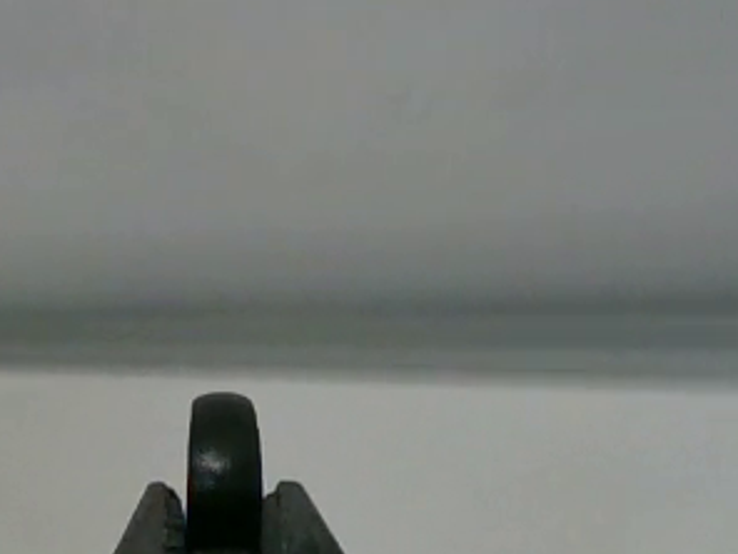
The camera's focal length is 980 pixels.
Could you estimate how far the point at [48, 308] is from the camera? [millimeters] 765 millimeters.
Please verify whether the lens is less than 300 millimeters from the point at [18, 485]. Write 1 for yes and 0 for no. 0
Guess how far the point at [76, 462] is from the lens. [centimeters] 58.4 centimeters.
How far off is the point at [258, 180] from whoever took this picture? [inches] 23.4 inches.
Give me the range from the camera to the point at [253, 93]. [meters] 0.545 meters.
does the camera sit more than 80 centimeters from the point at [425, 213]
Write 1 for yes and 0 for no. 0
